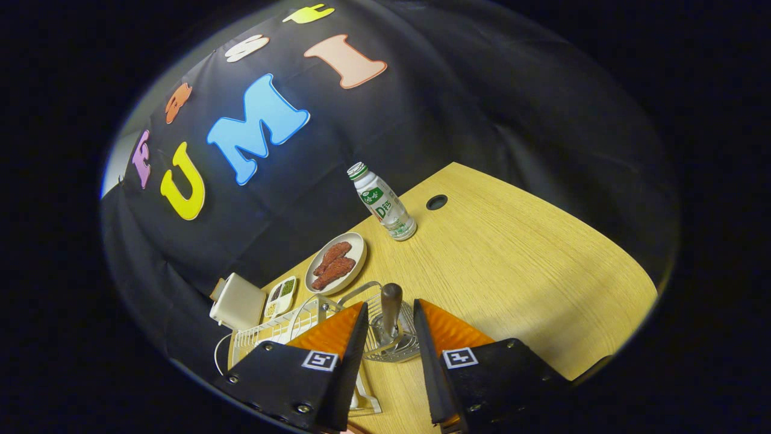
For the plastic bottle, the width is 5.8 cm.
